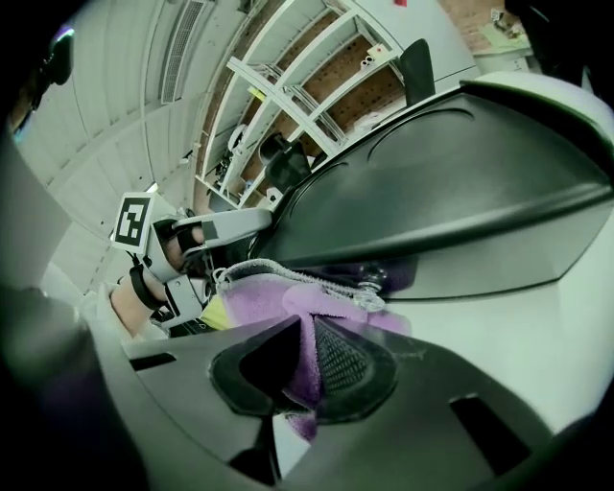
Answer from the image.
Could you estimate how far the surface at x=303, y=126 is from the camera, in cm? 116.7
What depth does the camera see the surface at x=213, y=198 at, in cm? 301.4
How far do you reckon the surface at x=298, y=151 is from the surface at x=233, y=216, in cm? 125.0
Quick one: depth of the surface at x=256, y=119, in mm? 1199
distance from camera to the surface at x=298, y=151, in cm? 112.2
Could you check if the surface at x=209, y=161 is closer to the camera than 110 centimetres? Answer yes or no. No.
